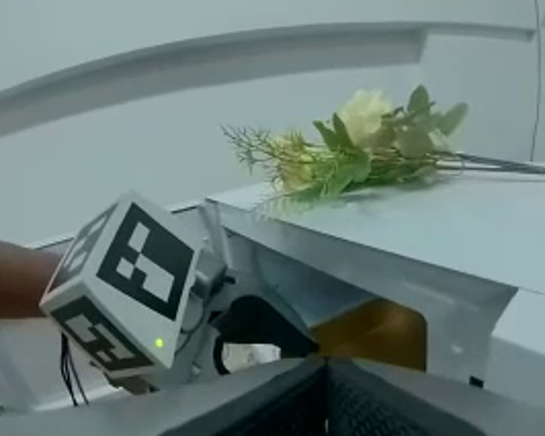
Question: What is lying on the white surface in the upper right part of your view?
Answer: A bunch of flowers with greenery

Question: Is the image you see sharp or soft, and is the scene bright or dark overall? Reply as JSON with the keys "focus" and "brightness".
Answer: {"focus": "soft", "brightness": "bright"}

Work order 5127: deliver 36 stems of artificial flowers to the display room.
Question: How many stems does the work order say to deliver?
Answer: 36 stems

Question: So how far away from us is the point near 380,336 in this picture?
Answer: 0.350 metres or so.

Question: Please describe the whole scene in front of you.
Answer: A white surface stands against a pale wall, with pale flowers and green leaves lying on top. On the left, an arm reaches in beside a white cube-shaped device with black-and-white square markers and a small green light. Dark gripper-like parts are at the bottom edge, and a yellow-orange object is visible beneath the surface.

